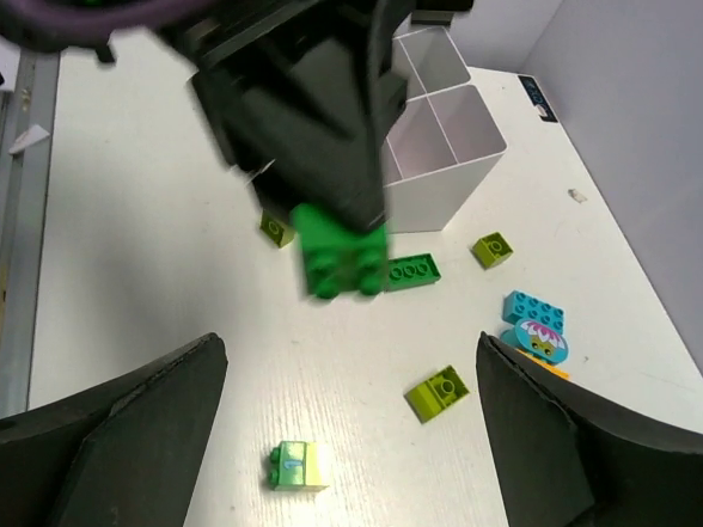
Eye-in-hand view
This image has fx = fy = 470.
distance left right from fingers to the square green brick at pixel (493, 250)? -> Right by 146 millimeters
The dark green lego at pixel (408, 271): nearer than 200 millimeters to the end effector's fingertips? -> No
How far in the gripper's pointing direction does the green-and-lime lego at pixel (343, 262) lie beyond the fingertips? -> 33 millimeters
Would moving the gripper 700 millimeters in its pointing direction leave it still before the square green brick at pixel (493, 250)? -> No
Where is the green-and-lime lego at pixel (343, 262) left-right relative to the gripper fingers, and how far? -> Left by 3 millimeters
